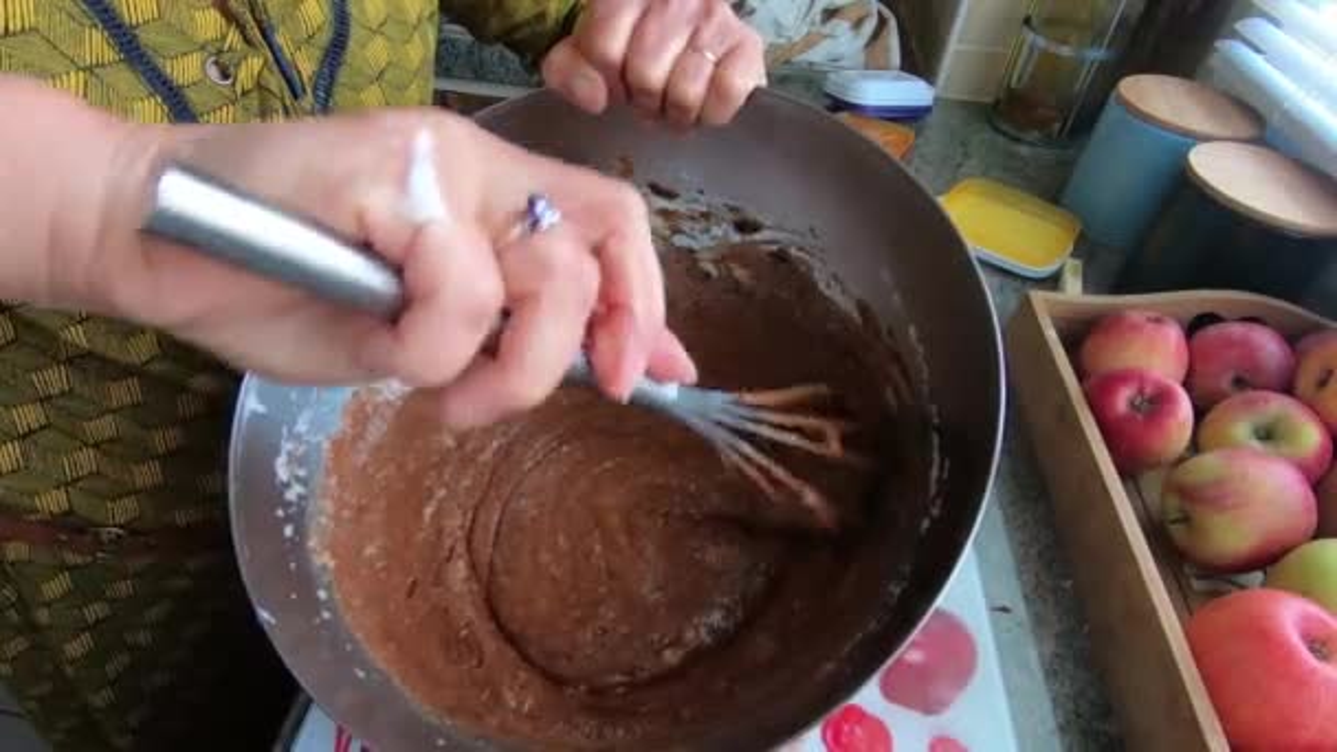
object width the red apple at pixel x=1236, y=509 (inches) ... 2.6
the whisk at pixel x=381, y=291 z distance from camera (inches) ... 19.9
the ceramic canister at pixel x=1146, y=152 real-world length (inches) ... 4.9
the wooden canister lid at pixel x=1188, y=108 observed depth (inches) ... 36.2
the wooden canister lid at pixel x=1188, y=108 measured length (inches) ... 3.9
